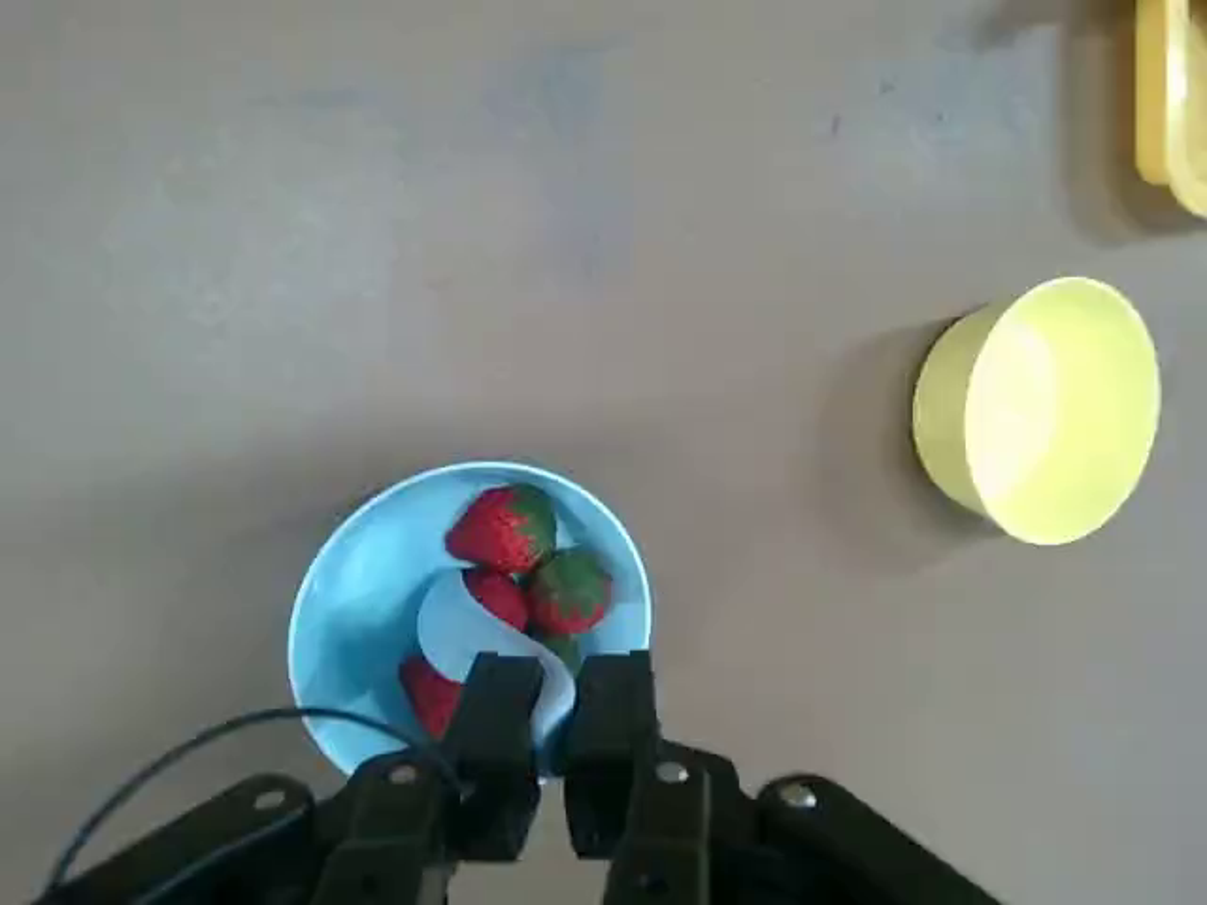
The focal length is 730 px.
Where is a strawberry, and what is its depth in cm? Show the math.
Pixel: (504, 532)
Endpoints: (464, 513), (553, 539)
Size in pixels = sqrt((553 - 464)**2 + (539 - 513)**2) = 93 px
True size ~ 3.2 cm
Depth = focal length * true size / size in pixels = 730 * 3.2 / 93 = 25.1 cm
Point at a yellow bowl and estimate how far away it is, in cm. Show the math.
Pixel: (1038, 396)
Endpoints: (924, 467), (1158, 372)
Size in pixels = sqrt((1158 - 924)**2 + (467 - 372)**2) = 253 px
True size ~ 11.7 cm
Depth = focal length * true size / size in pixels = 730 * 11.7 / 253 = 33.8 cm
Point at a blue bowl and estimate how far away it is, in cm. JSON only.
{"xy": [363, 589], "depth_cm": 25.8}
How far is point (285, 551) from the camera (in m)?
0.258
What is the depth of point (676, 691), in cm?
32.1
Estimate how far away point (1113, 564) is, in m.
0.411
